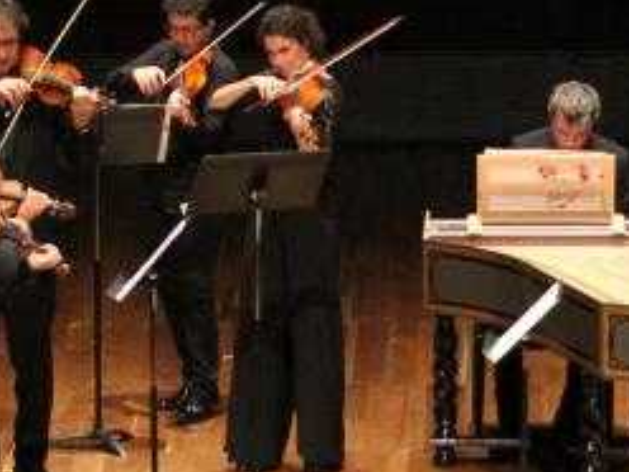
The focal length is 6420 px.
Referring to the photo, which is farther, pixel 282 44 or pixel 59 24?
pixel 59 24

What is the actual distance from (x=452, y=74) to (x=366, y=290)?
13.4ft

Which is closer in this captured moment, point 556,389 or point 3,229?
point 3,229

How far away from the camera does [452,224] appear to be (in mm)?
18138

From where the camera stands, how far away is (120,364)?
2067 centimetres

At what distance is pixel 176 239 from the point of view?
19274 millimetres

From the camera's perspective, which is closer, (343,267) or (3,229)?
(3,229)

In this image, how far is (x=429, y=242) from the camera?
17922 mm

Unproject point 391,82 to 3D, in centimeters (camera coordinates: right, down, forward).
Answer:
(32, -63, 2633)

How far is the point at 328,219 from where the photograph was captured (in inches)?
718

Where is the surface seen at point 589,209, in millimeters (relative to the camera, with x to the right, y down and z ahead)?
(771, -75, 18003)

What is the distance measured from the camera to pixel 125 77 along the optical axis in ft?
62.5

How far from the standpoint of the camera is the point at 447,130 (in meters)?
26.4

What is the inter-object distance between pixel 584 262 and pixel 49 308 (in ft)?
5.15

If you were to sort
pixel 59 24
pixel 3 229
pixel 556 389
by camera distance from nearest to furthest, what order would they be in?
pixel 3 229 < pixel 556 389 < pixel 59 24

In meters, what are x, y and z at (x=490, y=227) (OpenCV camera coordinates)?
(0.49, -0.02, 18.01)

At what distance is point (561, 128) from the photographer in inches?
718

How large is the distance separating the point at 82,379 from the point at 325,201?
2.27 m

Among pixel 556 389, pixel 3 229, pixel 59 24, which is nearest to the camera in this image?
pixel 3 229

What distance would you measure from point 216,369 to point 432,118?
22.6ft

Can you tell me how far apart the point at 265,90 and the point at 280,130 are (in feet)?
0.93

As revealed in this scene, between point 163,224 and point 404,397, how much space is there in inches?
36.3

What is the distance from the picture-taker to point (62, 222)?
1865 cm
